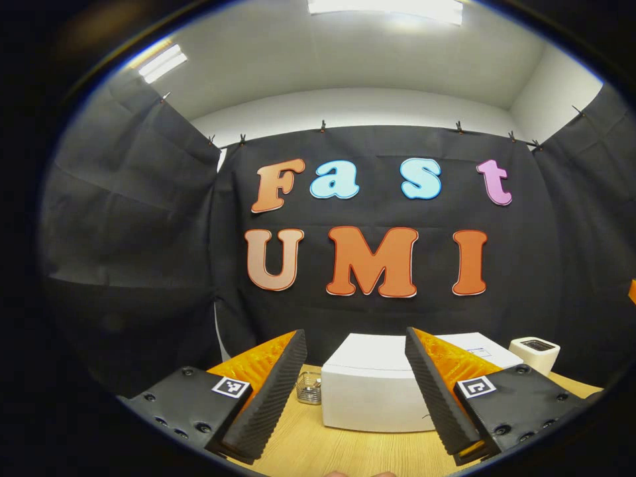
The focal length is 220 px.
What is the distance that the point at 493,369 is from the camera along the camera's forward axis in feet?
0.19

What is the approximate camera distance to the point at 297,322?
0.82m

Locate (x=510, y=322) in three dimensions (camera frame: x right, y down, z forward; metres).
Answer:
(0.785, 0.410, 0.540)

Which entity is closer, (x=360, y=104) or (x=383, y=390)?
(x=383, y=390)

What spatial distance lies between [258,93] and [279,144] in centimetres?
128.4

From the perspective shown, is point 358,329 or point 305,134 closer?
point 358,329

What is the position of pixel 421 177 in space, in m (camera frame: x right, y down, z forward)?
(0.446, -0.309, 0.813)

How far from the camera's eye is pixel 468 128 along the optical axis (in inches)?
49.54

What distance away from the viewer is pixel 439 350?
0.316ft

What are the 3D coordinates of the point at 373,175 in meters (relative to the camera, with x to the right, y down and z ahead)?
(0.244, -0.327, 0.890)

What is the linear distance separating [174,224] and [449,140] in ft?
4.79

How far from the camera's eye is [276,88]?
162.2cm

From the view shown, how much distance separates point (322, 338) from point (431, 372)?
0.81 metres

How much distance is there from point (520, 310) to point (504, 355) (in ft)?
1.81

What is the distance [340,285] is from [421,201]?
513 mm

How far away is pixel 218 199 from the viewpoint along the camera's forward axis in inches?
43.80

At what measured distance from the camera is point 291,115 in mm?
1579

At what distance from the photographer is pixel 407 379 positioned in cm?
25.9

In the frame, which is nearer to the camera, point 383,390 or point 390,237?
point 383,390

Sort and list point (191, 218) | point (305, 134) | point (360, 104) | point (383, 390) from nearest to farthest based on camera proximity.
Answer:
1. point (383, 390)
2. point (191, 218)
3. point (305, 134)
4. point (360, 104)

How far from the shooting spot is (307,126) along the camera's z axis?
1537 mm

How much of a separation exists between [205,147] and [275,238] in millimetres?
847

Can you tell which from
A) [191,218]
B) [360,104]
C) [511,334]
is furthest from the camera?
[360,104]
